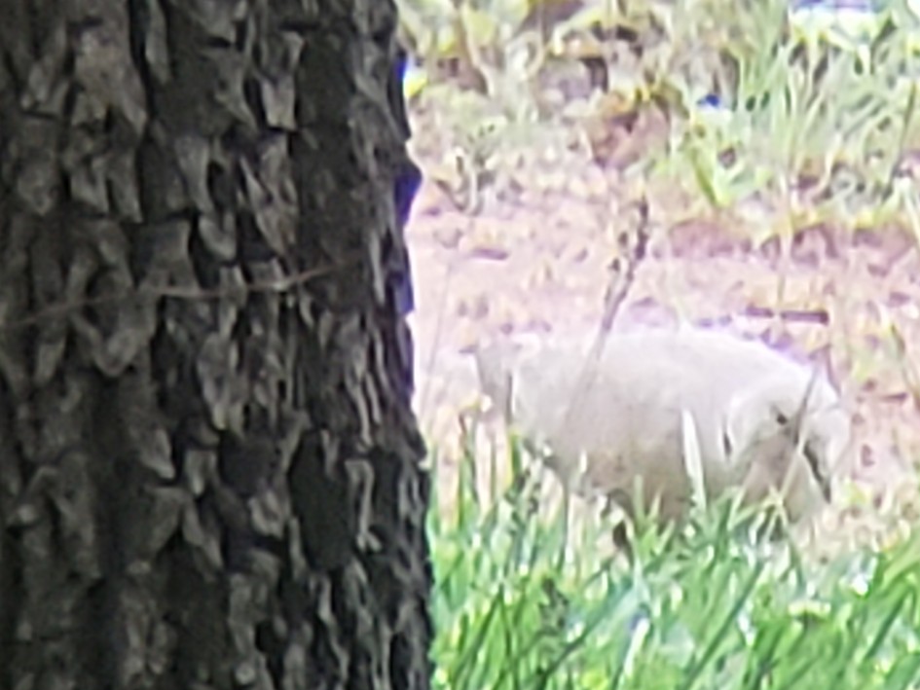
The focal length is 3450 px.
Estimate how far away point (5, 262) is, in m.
2.464
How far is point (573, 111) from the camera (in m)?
4.548
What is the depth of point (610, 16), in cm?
466.6
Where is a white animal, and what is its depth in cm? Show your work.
Location: (672, 417)
Edge pixels: (483, 385), (843, 445)
Size in pixels = √((843 − 483)² + (445 − 385)²) = 365 px
Actual size ≈ 40.0 cm
Distance = focal length × actual size ÷ size in pixels = 3450 × 40.0 ÷ 365 = 378.1 cm
